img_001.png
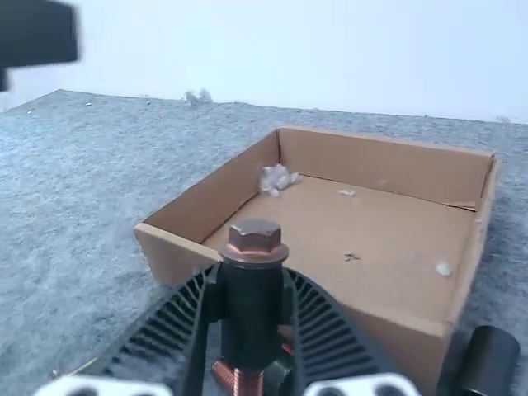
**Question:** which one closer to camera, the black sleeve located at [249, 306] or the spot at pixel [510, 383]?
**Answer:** black sleeve located at [249, 306]

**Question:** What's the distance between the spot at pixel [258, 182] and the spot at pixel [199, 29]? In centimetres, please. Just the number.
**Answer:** 25.1

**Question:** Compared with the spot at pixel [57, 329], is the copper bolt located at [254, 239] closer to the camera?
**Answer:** Yes.

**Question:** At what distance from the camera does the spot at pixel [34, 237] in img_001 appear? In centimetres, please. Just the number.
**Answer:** 28.0

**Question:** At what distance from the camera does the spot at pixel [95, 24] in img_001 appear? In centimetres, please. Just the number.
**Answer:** 49.8

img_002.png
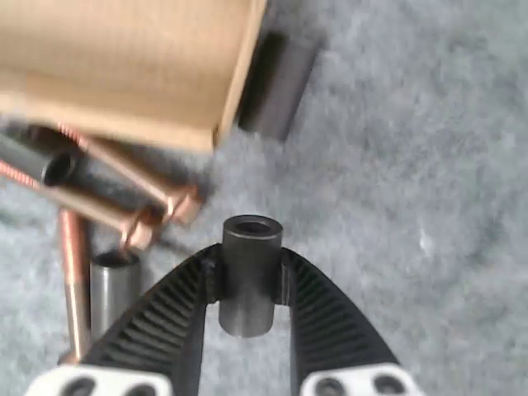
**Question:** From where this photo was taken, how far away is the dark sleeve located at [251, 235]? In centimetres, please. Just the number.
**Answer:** 10.9

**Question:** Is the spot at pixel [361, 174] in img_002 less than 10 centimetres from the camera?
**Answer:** No.

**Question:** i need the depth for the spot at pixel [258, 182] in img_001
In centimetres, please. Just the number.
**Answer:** 28.5

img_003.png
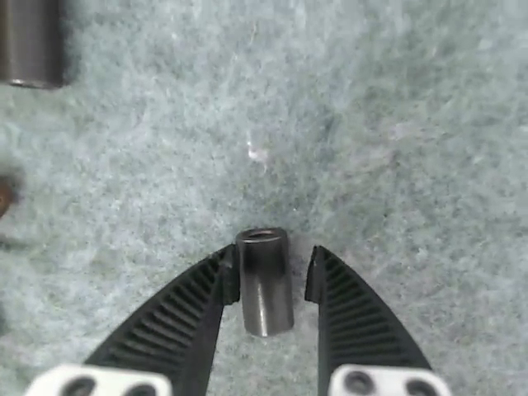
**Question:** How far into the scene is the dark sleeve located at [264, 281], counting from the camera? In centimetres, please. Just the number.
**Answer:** 12.0

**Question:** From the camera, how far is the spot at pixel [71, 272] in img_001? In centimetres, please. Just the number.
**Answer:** 24.2

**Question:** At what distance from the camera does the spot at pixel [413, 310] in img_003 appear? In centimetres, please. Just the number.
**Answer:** 13.7

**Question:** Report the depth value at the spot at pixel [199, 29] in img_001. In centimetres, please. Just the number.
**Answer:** 44.0

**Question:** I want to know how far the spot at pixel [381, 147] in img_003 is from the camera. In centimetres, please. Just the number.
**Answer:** 12.8

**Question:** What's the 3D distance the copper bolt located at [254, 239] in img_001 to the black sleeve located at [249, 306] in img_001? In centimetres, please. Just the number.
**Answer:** 1.9

